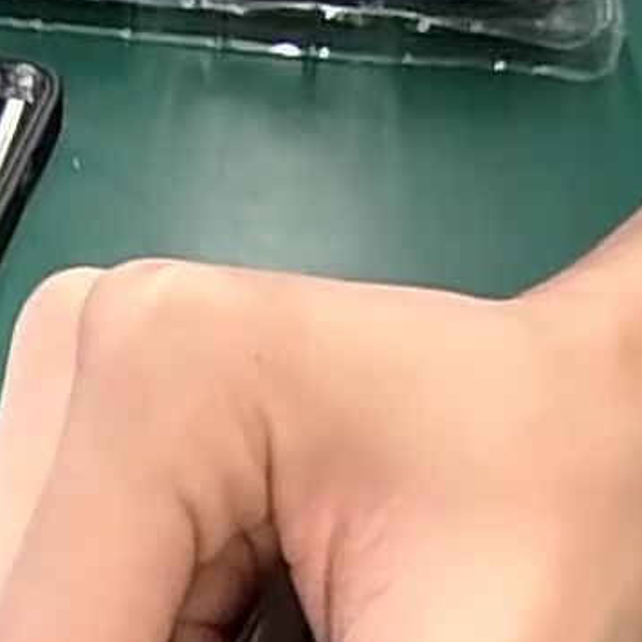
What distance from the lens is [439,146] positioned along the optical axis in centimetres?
33.0

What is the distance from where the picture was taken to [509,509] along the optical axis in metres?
0.162

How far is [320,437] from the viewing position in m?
0.158

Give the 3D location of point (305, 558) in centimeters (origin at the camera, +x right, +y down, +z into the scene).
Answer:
(-0.2, 2.9, 16.1)

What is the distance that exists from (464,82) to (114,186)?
103mm

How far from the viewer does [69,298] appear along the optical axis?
0.572 feet

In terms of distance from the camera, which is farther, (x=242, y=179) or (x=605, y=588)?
(x=242, y=179)

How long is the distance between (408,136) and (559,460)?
0.572ft

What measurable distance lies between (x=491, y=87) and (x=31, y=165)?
0.416ft

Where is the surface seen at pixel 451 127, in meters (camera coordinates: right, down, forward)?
(0.033, -0.050, 0.335)

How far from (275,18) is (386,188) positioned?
0.060 meters

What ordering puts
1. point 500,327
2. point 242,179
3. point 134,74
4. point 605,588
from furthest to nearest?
point 134,74, point 242,179, point 500,327, point 605,588

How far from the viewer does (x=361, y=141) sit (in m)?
0.327

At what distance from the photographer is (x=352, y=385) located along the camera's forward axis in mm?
162

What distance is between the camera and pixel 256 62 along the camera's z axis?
13.77 inches

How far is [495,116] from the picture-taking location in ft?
1.121

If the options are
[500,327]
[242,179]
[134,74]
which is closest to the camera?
[500,327]

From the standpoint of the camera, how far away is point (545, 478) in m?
0.166

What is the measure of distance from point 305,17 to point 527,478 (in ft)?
0.685

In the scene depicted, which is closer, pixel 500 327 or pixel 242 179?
pixel 500 327

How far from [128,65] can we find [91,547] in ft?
0.743

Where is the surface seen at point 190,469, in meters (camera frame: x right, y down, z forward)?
(-0.015, 0.017, 0.150)
